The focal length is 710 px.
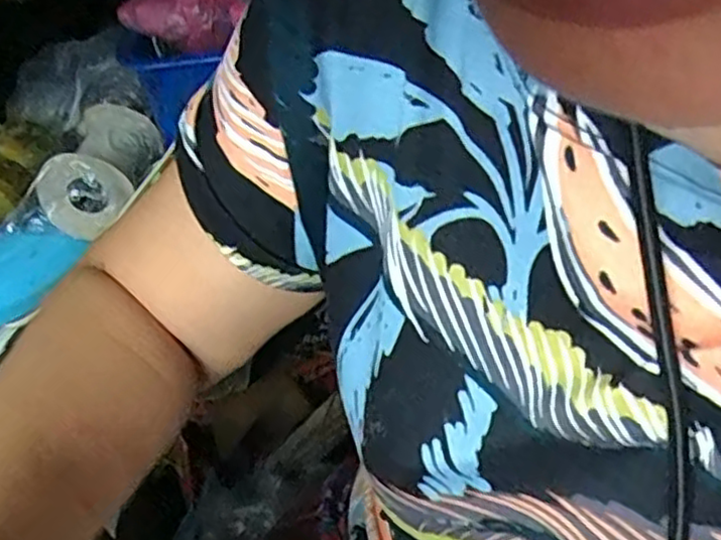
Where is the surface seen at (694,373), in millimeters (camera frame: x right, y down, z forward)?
(83, 26, 177)

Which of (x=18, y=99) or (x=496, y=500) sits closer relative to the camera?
(x=496, y=500)

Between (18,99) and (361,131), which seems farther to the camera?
(18,99)

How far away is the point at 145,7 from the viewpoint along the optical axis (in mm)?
690

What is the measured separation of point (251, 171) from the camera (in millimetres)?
270

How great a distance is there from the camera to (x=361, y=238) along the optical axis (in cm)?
25.3

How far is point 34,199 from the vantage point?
0.628 m

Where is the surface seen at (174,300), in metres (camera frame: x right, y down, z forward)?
(-0.088, 0.015, 0.334)

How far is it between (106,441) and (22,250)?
425 millimetres

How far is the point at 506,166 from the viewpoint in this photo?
8.17 inches

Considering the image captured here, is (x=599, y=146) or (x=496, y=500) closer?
(x=599, y=146)

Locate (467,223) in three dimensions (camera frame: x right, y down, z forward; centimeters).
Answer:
(3.4, -1.5, 22.2)

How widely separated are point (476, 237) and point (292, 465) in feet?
2.590

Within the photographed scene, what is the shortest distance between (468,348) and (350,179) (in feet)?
0.228

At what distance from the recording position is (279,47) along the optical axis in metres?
0.245

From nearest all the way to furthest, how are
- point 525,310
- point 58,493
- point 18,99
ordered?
point 525,310 → point 58,493 → point 18,99

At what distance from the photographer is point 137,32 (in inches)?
27.68

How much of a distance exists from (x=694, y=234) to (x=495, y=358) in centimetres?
7.8

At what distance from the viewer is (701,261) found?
171 mm

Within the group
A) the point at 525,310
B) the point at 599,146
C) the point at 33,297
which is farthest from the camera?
the point at 33,297

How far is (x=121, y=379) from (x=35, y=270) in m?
0.395

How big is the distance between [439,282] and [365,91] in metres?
0.067

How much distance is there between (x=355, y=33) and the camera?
22.6 cm
